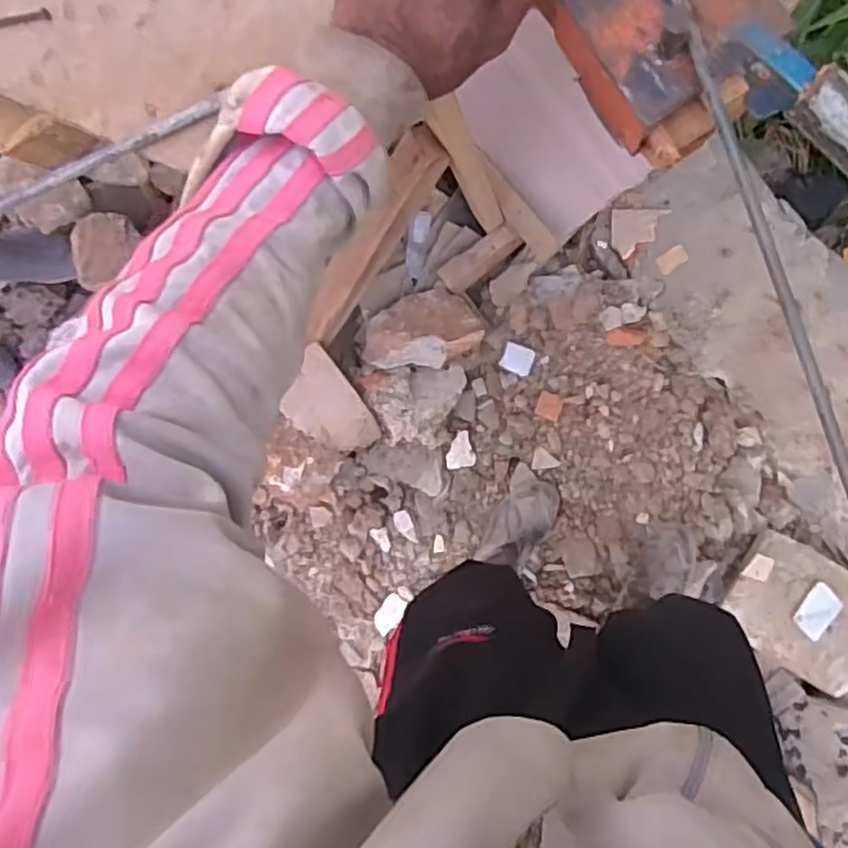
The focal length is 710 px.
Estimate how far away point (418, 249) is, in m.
1.340
